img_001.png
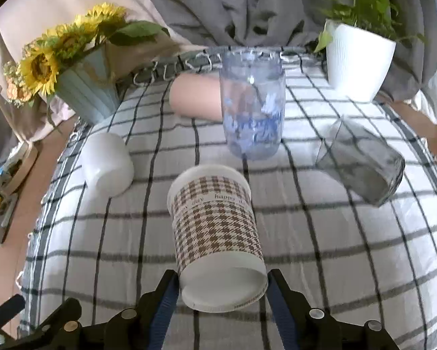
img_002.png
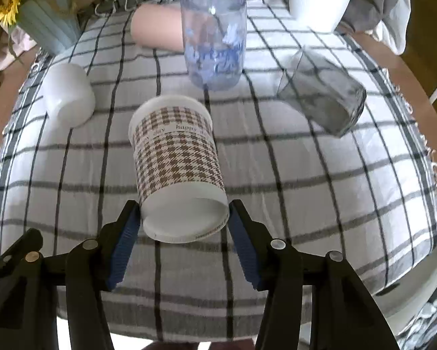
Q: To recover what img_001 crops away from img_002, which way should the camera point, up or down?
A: down
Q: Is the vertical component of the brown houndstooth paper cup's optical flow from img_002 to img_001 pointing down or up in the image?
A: down
